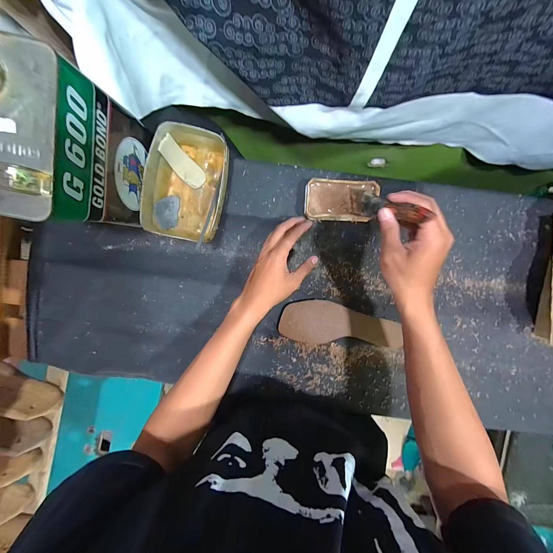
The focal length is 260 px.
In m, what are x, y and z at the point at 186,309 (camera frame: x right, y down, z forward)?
(-0.178, 0.066, 0.509)

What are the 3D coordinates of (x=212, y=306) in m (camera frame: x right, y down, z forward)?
(-0.126, 0.059, 0.510)

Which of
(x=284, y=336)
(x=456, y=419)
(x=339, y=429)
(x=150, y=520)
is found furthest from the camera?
(x=284, y=336)

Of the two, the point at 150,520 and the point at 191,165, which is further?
the point at 191,165

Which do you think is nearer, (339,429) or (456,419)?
(456,419)

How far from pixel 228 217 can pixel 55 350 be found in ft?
1.428

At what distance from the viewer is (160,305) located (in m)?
0.505

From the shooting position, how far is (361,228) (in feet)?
1.615

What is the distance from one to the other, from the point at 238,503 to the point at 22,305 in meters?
0.574

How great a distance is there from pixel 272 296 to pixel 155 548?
28.3 cm

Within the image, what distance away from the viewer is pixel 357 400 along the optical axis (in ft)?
1.719

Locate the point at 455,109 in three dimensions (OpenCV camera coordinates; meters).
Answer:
(0.396, -0.368, 0.568)

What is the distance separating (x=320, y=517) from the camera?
0.218 m

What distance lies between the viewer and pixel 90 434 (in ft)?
2.684

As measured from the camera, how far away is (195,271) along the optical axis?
0.517m

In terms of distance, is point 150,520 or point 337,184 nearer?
point 150,520

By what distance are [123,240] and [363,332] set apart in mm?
515

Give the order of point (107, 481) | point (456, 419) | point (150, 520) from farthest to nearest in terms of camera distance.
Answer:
1. point (456, 419)
2. point (107, 481)
3. point (150, 520)

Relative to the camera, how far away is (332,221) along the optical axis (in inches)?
19.30

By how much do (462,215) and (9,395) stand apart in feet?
3.116

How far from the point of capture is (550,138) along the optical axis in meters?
0.593

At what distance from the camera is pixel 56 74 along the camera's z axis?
0.791ft

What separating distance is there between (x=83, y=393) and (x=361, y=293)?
2.995 ft
